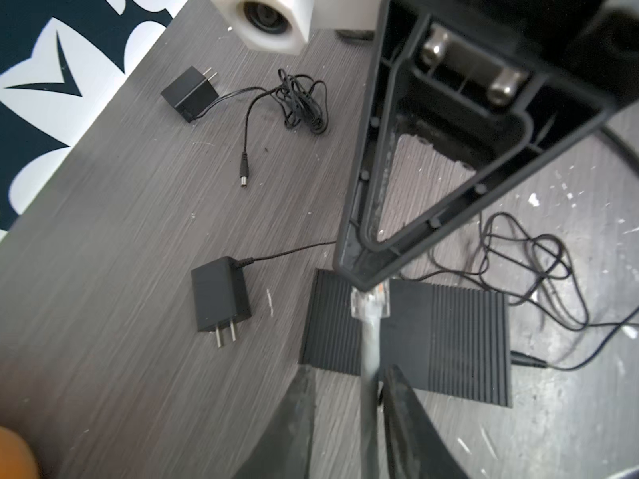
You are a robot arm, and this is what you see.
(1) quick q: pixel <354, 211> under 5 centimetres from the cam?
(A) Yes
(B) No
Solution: (B)
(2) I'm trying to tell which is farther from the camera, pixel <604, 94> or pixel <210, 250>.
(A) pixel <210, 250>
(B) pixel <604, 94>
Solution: (A)
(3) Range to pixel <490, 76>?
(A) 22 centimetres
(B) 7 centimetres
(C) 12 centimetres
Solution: (B)
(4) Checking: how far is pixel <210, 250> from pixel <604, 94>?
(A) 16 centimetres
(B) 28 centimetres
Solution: (B)
